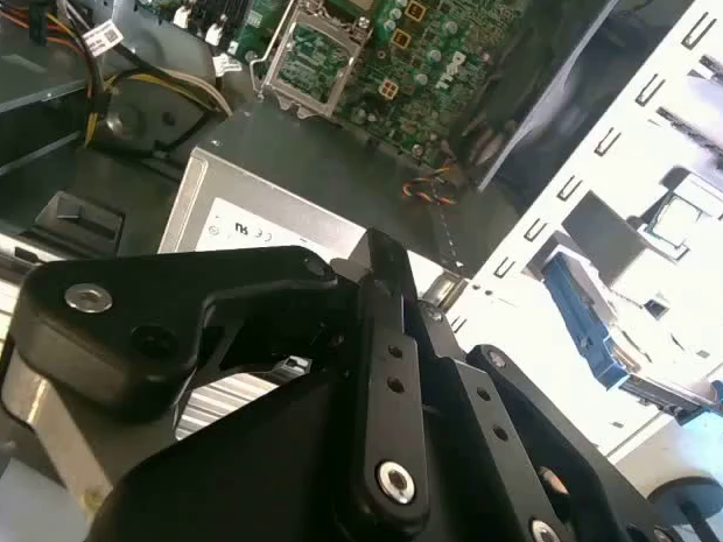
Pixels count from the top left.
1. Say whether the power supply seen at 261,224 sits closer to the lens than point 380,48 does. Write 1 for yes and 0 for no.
1
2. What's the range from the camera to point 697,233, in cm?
approximately 37.9 cm
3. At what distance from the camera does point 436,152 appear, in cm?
approximately 34.4 cm
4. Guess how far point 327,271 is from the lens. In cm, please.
approximately 11.5 cm
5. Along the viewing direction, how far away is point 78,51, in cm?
approximately 29.0 cm
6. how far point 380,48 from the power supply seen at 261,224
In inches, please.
approximately 6.5 in
